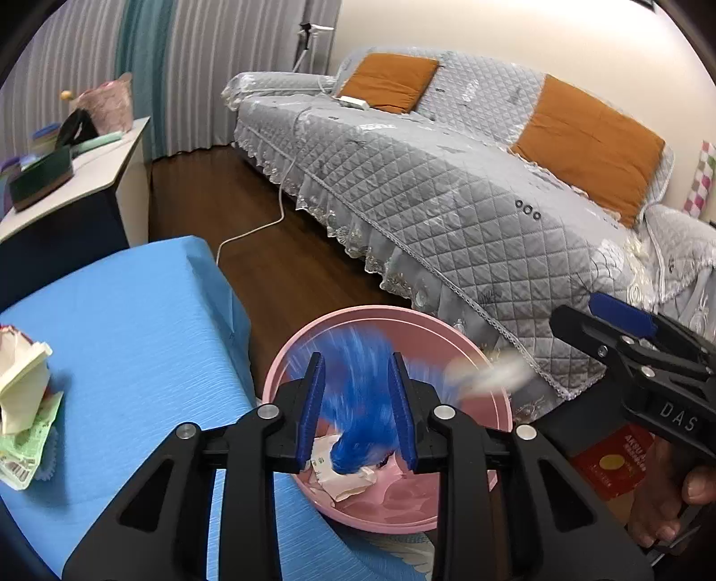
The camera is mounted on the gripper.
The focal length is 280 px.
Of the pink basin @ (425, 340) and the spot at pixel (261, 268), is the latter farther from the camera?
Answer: yes
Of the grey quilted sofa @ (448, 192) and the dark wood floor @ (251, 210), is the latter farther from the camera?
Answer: yes
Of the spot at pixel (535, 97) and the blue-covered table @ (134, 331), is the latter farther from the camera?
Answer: no
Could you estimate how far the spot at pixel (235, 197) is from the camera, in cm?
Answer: I'd estimate 110.3 cm.
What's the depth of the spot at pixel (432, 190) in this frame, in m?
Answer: Close to 0.486 m.
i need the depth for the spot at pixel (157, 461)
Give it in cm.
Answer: Depth: 4.8 cm.
